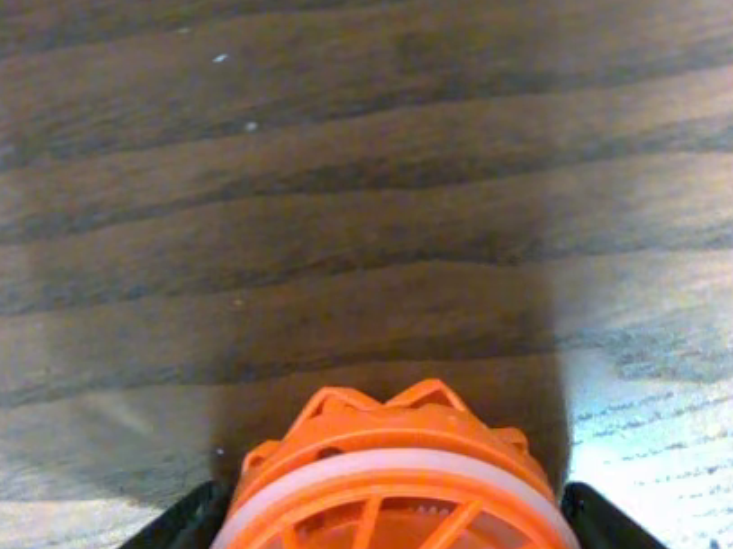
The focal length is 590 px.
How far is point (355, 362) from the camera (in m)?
0.089
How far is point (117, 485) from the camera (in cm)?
9.6
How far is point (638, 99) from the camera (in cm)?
7.6
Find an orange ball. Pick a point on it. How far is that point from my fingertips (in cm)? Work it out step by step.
Where the fingertips would meet: pixel (381, 514), depth ≈ 9.5 cm
Orange ball: pixel (391, 533), depth ≈ 7.0 cm
Ahead = object depth - fingertip depth = 7.0 - 9.5 = -2.5 cm
Right of the fingertips ≈ 0.2 cm
Down from the fingertips ≈ -0.7 cm
Total distance = √(ahead² + right² + down²) = √((-2.5)² + 0.2² + (-0.7)²) = 2.6 cm
